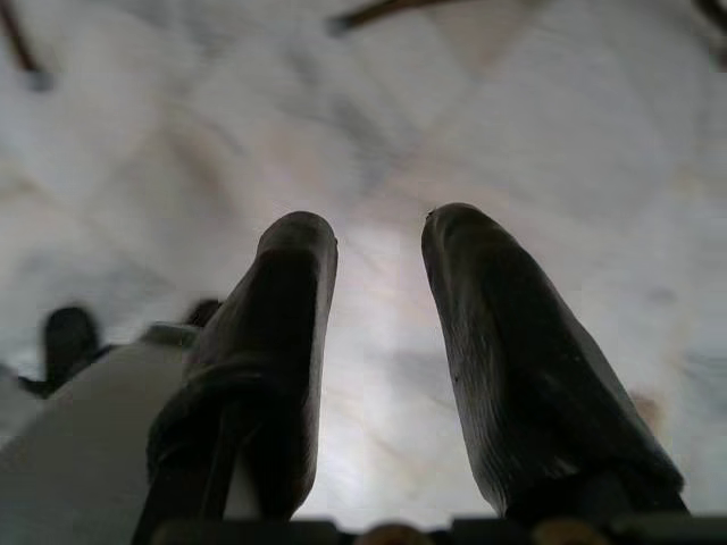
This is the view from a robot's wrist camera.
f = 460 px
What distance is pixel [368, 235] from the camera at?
64.7 cm.

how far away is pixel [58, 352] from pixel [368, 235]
41.9 cm.

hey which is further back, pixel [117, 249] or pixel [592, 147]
Pixel [592, 147].

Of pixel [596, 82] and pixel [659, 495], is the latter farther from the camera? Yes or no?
No.

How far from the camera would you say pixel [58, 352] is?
56.9 cm.

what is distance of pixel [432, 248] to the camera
9.9 cm.

